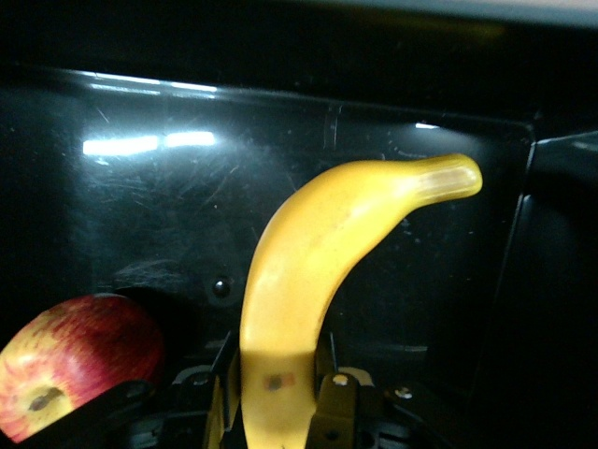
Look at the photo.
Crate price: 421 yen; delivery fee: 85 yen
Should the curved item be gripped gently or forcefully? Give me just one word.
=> Gently
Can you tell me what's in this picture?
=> A yellow banana sits between the jaws of a gripper, with a red and yellow apple off to the left, inside a shiny black bin.
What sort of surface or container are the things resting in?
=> They are in a shiny black bin with a scratched surface.
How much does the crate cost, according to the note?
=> The crate costs 421 yen.
Estimate the distance between the camera and the apple at (79,366). Use centimetres. Roughly is fine.
=> 15 centimeters.
